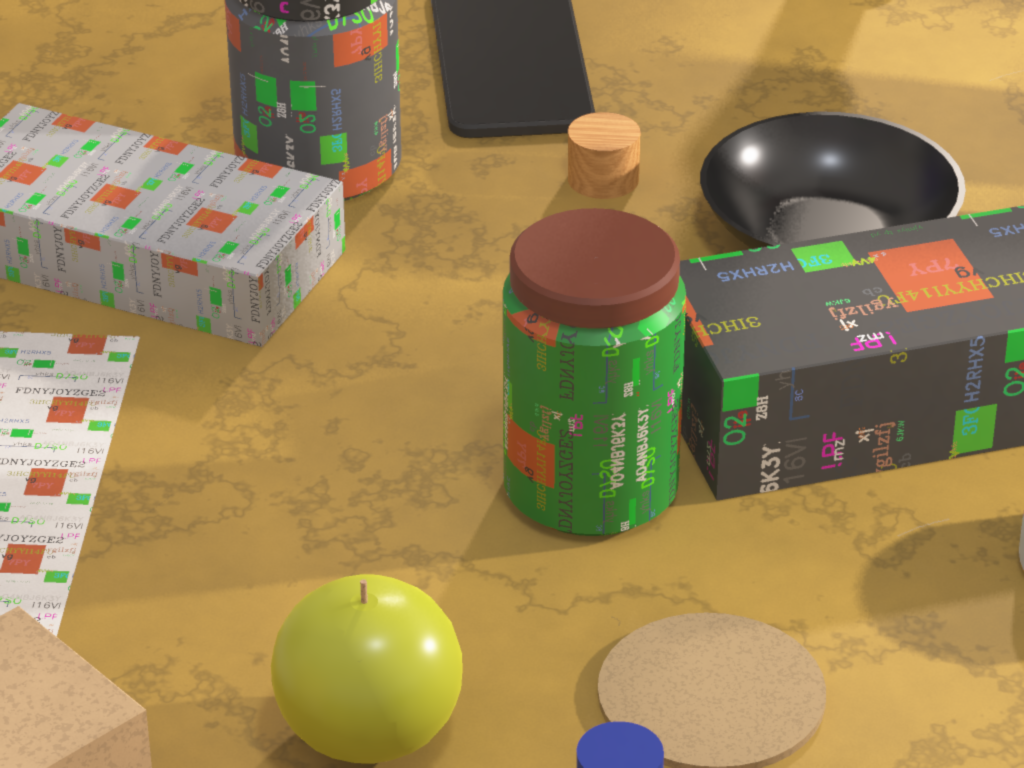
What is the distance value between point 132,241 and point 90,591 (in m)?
0.206

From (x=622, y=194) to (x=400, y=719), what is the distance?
1.430 feet

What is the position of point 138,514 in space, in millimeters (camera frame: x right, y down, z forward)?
(-162, 56, 1346)

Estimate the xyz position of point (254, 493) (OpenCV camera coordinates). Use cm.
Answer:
(-11.2, 4.8, 135.8)

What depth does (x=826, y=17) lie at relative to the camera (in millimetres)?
1689

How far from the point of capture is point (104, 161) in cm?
149.8

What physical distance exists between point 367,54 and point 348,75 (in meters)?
0.014

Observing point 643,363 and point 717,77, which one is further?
point 717,77

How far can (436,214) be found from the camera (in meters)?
1.534

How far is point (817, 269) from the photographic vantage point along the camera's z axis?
4.525 ft

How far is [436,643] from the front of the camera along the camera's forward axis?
1.193 metres

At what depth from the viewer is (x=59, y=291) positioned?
147.8cm

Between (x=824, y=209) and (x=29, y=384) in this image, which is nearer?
(x=29, y=384)

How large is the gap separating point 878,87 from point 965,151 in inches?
2.89

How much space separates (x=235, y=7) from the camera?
4.906 ft

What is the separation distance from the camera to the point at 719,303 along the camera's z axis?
4.456 ft

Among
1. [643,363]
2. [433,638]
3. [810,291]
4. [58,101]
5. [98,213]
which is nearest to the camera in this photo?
[433,638]
